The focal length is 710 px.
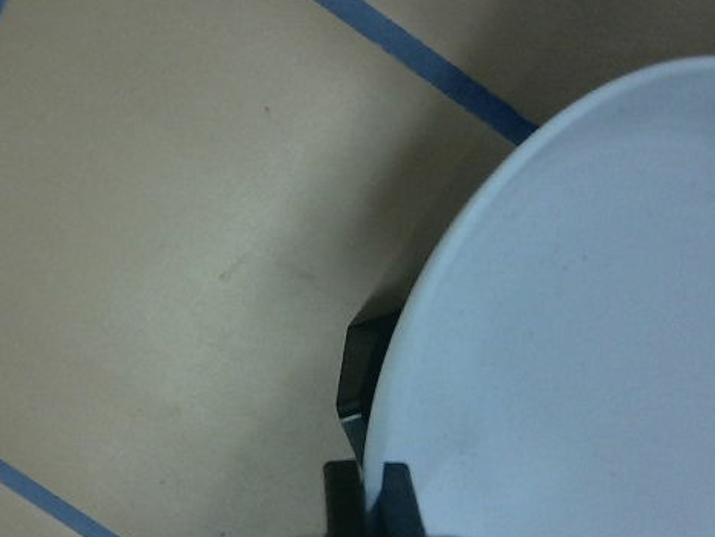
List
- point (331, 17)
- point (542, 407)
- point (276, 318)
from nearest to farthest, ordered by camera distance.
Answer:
point (542, 407), point (331, 17), point (276, 318)

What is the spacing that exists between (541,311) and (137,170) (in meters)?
0.171

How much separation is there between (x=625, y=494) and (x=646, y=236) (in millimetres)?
76

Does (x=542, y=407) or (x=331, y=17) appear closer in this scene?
(x=542, y=407)

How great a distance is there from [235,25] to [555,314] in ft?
0.532

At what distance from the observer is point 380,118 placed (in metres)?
0.275

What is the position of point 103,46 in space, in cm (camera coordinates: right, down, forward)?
(-10.0, -8.8, 27.2)

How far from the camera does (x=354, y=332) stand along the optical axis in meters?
0.284

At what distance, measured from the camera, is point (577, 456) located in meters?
0.209

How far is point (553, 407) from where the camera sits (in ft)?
0.678

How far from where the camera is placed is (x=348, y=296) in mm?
292

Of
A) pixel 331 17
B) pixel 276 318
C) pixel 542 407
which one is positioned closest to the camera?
pixel 542 407

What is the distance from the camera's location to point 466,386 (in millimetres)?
198

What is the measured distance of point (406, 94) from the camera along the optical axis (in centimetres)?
27.2

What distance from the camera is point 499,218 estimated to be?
18.8 cm

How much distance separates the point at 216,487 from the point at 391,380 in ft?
0.576

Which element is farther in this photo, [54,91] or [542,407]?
[54,91]

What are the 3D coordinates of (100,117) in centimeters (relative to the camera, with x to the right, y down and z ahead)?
(-10.4, -6.1, 27.8)

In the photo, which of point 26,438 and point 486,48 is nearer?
point 486,48

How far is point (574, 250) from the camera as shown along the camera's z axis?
0.200m

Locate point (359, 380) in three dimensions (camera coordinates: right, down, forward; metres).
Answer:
(0.000, 0.038, 0.242)

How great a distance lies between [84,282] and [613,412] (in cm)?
21.0
